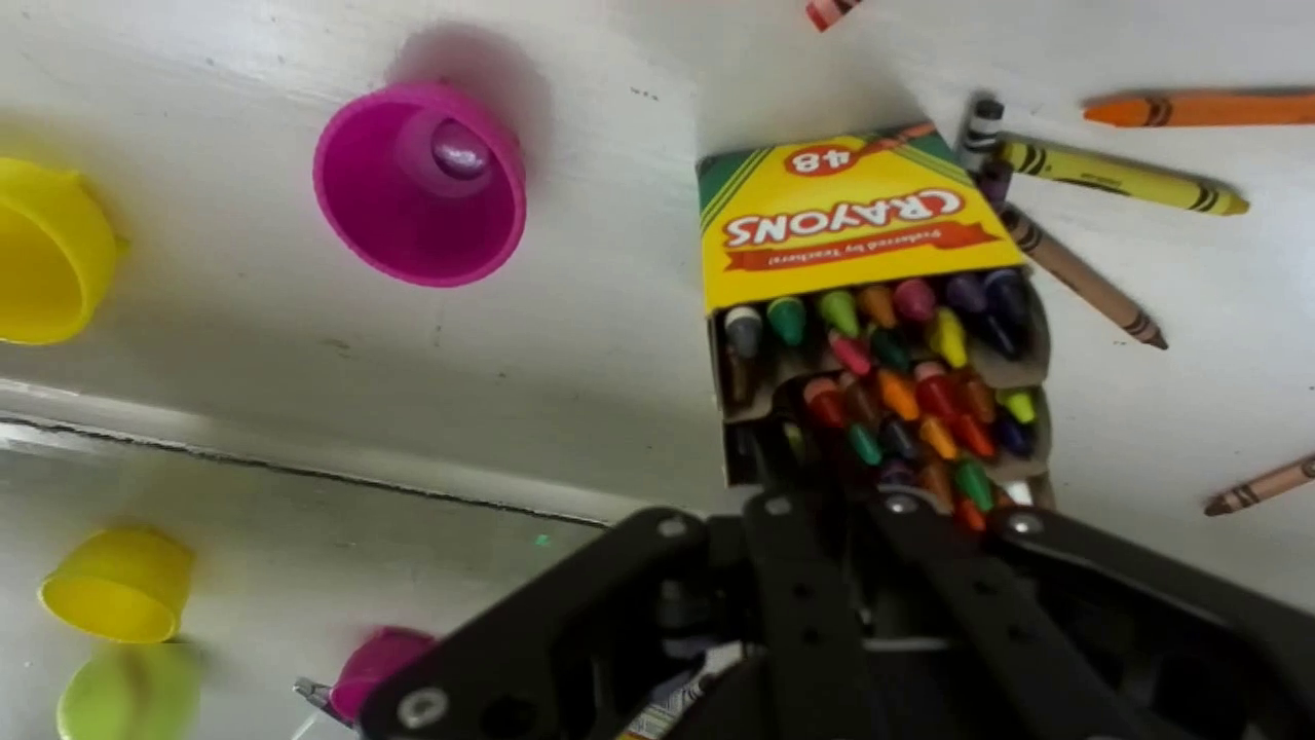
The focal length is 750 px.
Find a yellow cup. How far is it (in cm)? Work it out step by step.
Location: (46, 251)
Opposite edges: (63, 169), (63, 340)
Size in pixels = 340 − 169 = 171 px
Real size ≈ 5.5 cm
Distance = focal length × real size ÷ size in pixels = 750 × 5.5 ÷ 171 = 24.1 cm
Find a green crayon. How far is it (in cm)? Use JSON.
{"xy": [974, 483], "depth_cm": 17.2}
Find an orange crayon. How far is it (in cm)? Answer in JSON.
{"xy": [1202, 110], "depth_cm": 22.3}
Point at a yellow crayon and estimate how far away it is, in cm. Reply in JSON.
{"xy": [1125, 181], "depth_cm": 23.6}
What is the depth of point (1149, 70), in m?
0.222
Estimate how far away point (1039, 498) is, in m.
0.170
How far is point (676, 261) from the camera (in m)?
0.265
